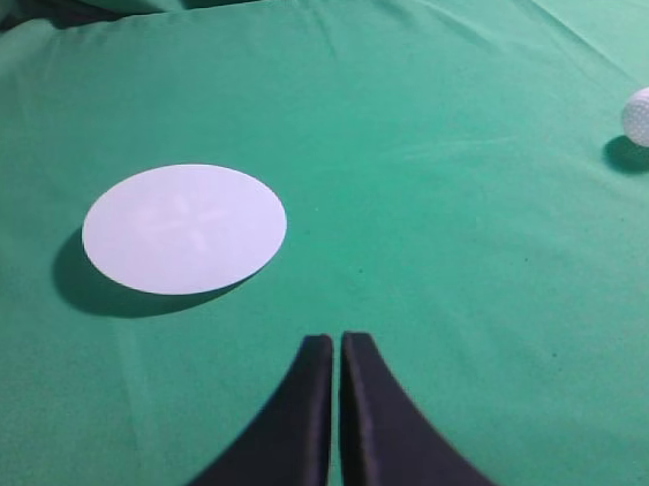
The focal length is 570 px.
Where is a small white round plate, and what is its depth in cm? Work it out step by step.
Location: (179, 229)
Edge pixels: (82, 229), (285, 229)
Span in pixels = 285 - 82 = 203 px
True span ≈ 11.7 cm
Distance = focal length × true span / span in pixels = 570 × 11.7 / 203 = 32.9 cm
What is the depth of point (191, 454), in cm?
23.7
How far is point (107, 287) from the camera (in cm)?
31.4
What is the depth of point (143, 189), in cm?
36.2
